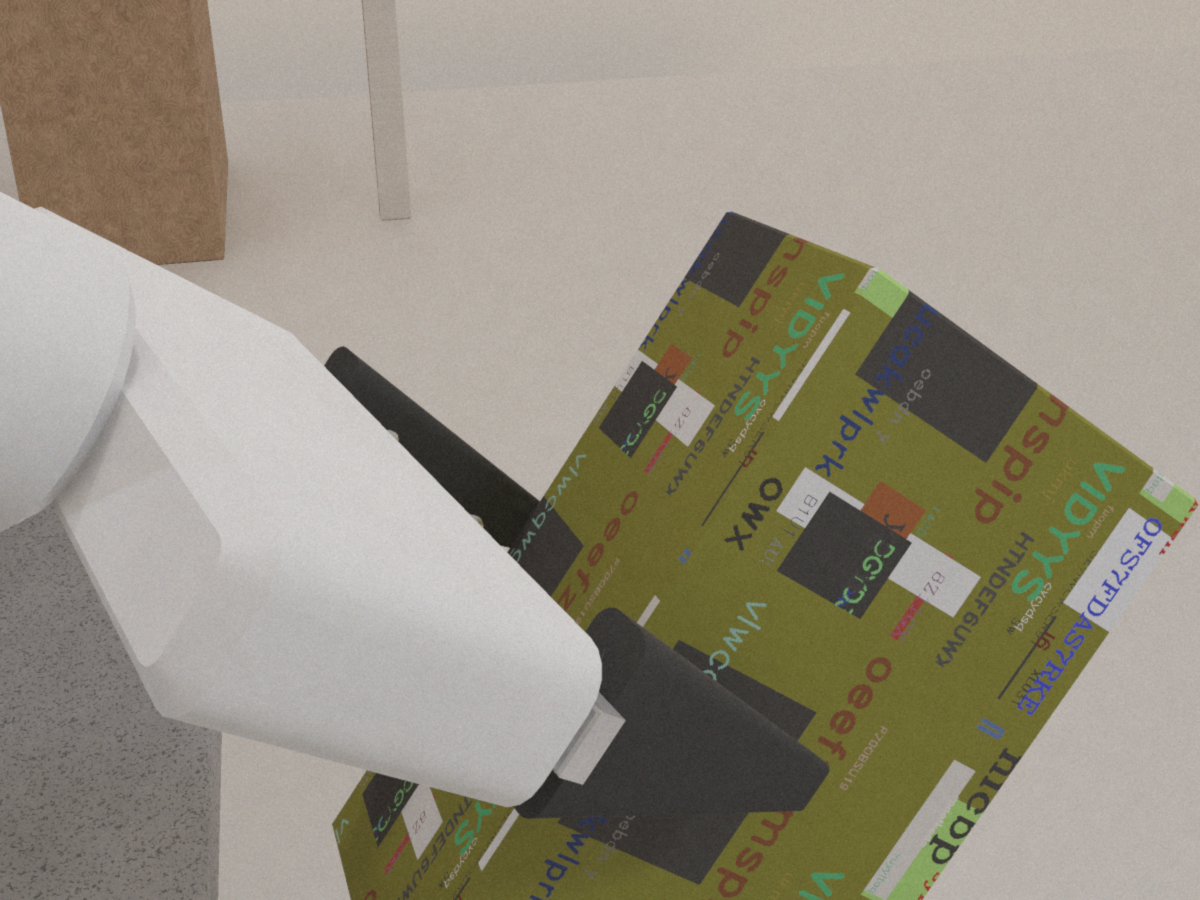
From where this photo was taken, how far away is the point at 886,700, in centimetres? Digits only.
28.3
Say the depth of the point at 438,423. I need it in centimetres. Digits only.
30.2
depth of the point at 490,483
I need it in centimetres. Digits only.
31.4
